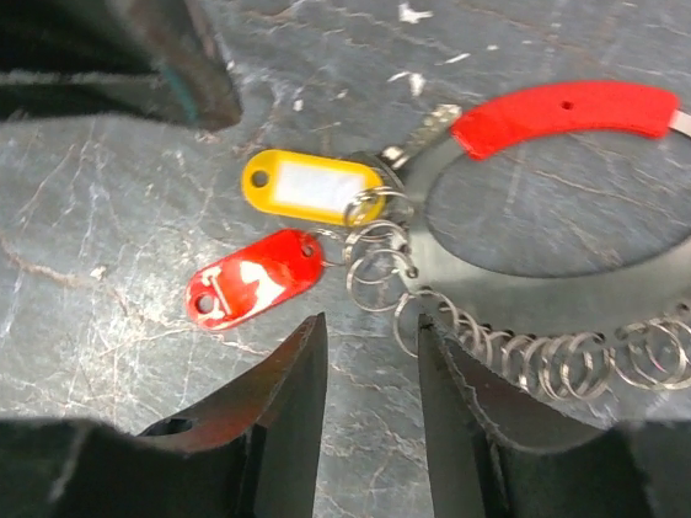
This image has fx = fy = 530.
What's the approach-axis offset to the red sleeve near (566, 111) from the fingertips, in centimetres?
Approx. 7.8 cm.

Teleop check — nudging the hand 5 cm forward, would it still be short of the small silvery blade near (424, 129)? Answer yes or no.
Yes

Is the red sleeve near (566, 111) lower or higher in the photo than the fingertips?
In the photo, the red sleeve near (566, 111) appears higher than the fingertips.

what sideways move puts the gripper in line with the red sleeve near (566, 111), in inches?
From here, 2.7 in right.

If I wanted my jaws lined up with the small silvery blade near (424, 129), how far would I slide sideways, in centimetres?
Roughly 1.8 cm right for the small silvery blade near (424, 129).

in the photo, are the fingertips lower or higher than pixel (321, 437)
The fingertips are higher in the photo.

